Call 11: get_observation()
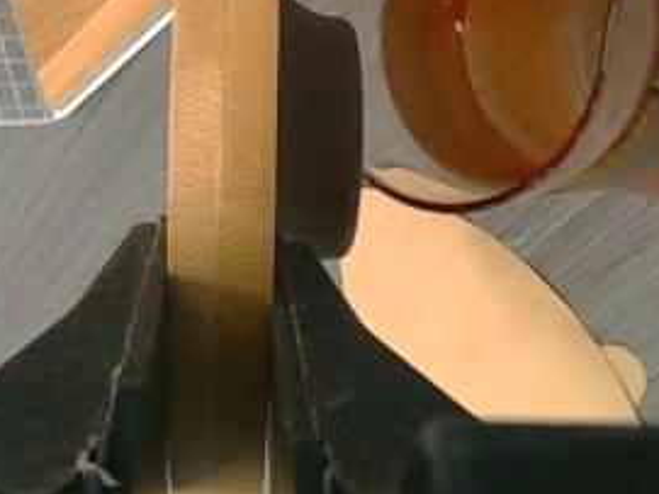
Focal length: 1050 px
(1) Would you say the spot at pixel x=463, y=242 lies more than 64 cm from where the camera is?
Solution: nope
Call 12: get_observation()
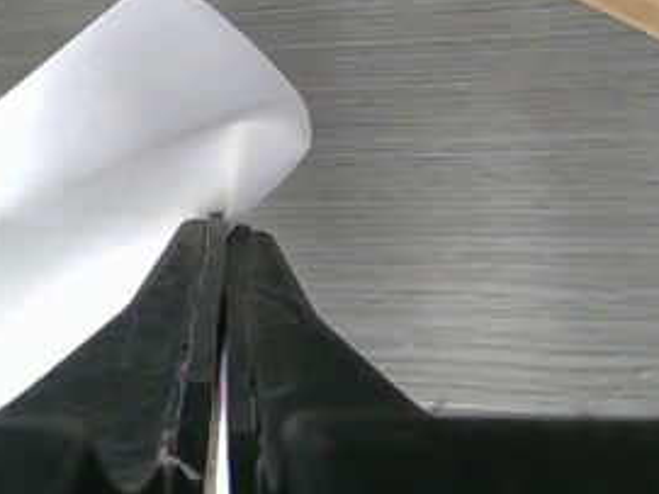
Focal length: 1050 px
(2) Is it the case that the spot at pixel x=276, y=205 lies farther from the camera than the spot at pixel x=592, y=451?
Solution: yep
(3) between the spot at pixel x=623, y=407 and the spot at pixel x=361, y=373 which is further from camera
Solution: spot at pixel x=623, y=407
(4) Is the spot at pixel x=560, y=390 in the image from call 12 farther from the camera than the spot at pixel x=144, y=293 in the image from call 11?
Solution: yep
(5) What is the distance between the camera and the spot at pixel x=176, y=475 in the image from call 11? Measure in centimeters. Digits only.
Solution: 11.8
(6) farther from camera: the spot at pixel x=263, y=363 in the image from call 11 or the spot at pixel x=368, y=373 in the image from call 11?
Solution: spot at pixel x=263, y=363 in the image from call 11
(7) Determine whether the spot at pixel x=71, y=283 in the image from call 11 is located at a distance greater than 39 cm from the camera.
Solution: yep
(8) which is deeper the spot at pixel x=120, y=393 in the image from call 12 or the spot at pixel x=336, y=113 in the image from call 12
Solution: spot at pixel x=336, y=113 in the image from call 12
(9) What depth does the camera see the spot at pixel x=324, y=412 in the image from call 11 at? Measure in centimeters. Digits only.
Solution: 8.5
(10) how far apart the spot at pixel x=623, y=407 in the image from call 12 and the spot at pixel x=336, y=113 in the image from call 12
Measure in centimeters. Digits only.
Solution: 12.6
